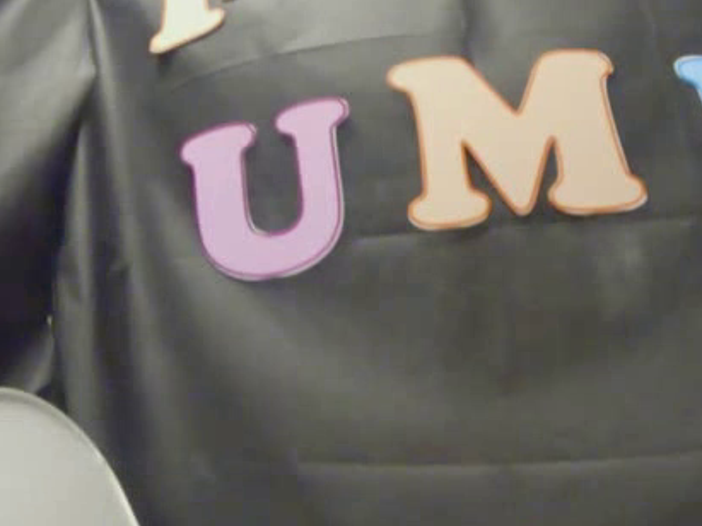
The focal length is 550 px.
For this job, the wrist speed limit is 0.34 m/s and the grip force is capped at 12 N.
Q: is the camera less than 0.5 metres away from the wall cloth at (x=482, y=393)
True or false?
A: False
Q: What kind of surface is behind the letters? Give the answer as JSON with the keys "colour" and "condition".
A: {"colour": "black", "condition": "creased"}
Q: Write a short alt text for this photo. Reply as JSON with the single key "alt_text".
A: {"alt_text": "Colourful cut-out letters, including a purple U and a peach M, on a creased black sheet"}
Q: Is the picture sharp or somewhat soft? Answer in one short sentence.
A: The picture is somewhat soft, with little fine detail.
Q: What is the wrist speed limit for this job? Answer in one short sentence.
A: The wrist speed limit is 0.34 m/s.
Q: Which is the far one, pixel (x=144, y=163) or pixel (x=280, y=362)?
A: pixel (x=144, y=163)
